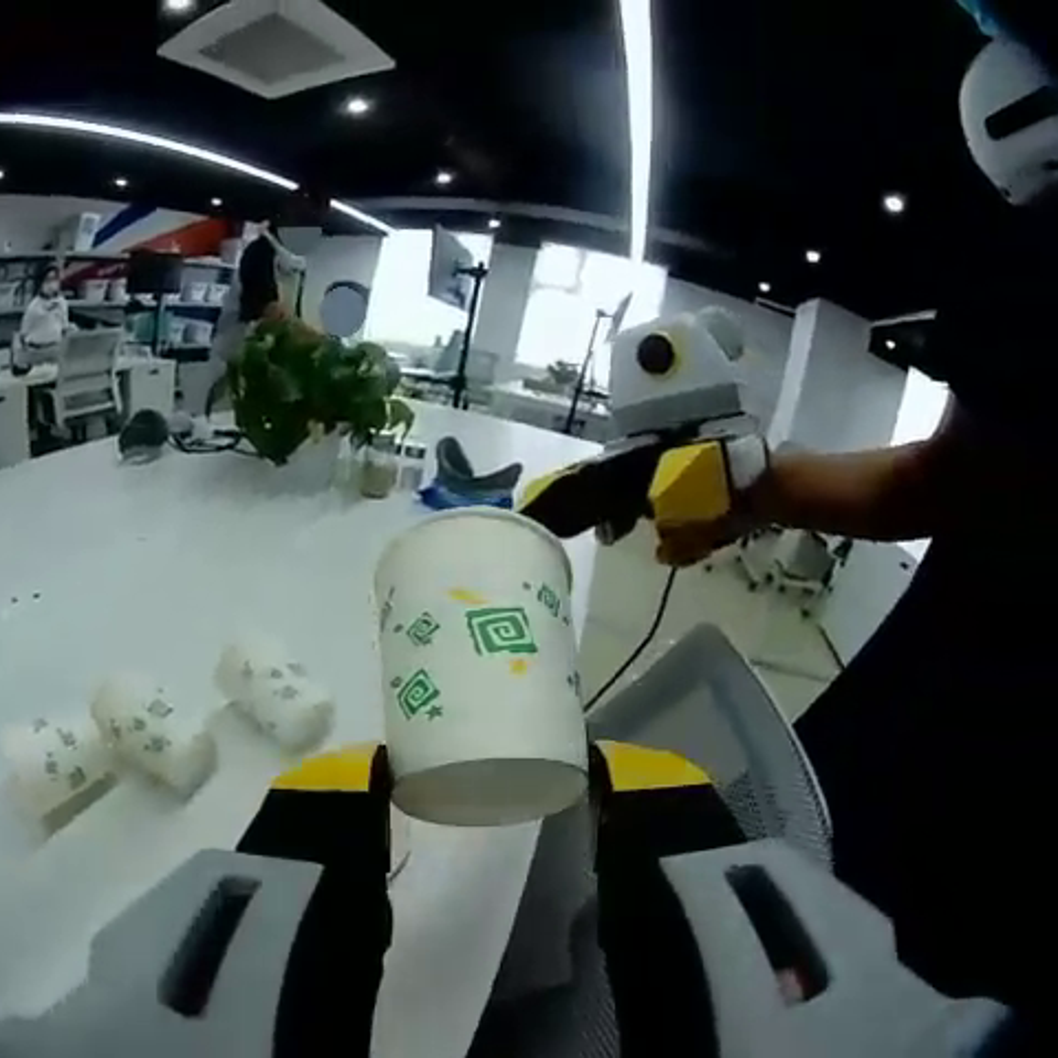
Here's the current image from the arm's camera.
Sliding the camera sideways to centre the plant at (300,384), which way should it move, right or left?
[A] left [B] right
=> [A]
If the image were rotated 180 degrees, which side of the paper cup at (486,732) would the plant be on, left or right?
[A] right [B] left
=> [A]
A graduated filter darkens the photo progressively toward its bottom edge. Which of the plant or the paper cup gets darkened more?
[A] the paper cup [B] the plant
=> [A]
